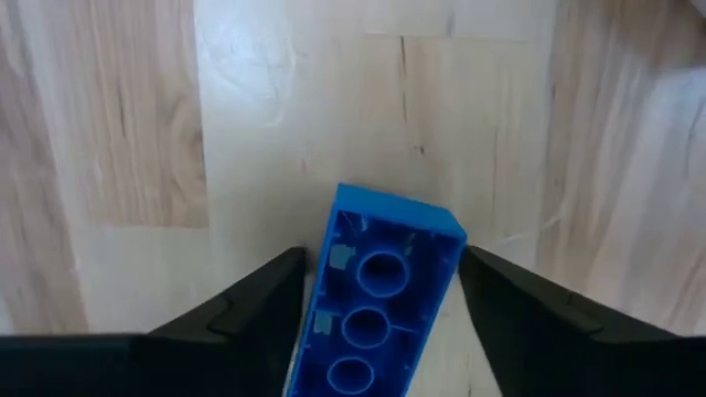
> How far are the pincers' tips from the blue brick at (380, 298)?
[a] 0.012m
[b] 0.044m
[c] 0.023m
c
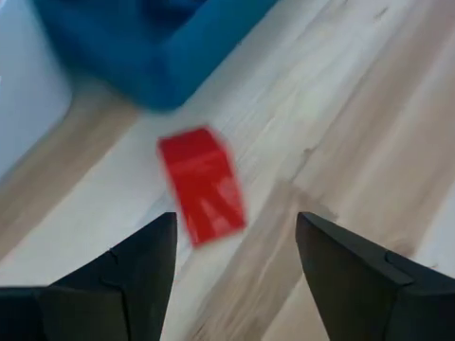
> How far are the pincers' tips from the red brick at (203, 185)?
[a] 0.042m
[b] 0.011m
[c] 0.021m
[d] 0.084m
a
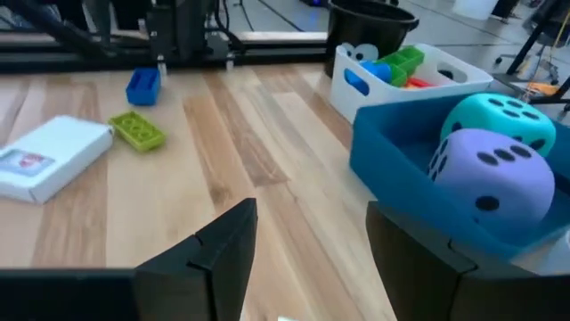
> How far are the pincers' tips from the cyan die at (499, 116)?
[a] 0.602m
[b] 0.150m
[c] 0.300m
c
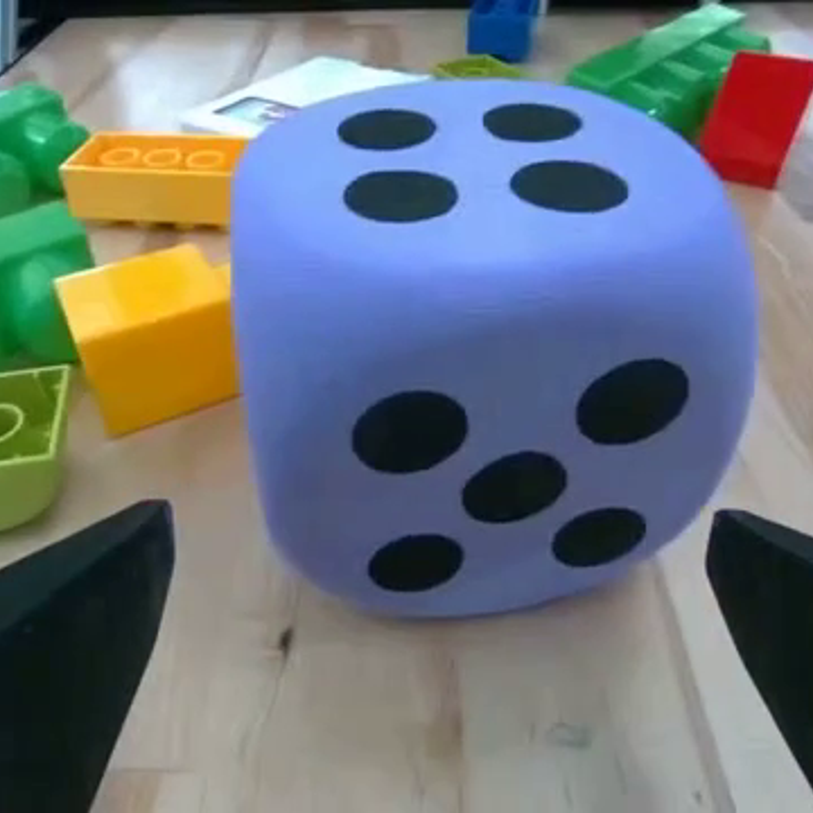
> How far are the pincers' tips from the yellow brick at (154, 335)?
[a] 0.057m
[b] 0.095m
b
